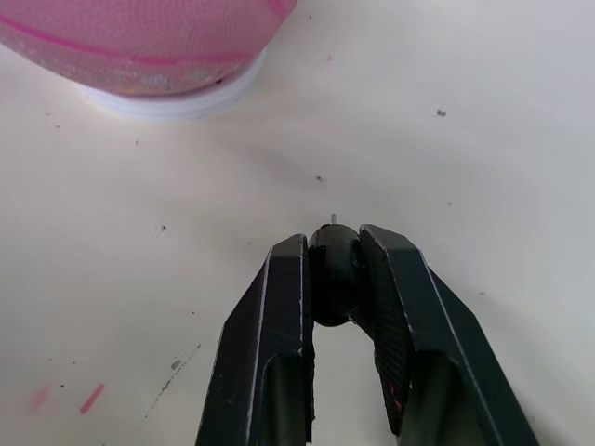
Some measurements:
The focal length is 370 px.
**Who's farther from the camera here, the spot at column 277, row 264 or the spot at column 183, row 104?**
the spot at column 183, row 104

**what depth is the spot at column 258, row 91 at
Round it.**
23 centimeters

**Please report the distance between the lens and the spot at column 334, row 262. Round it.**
9 centimeters

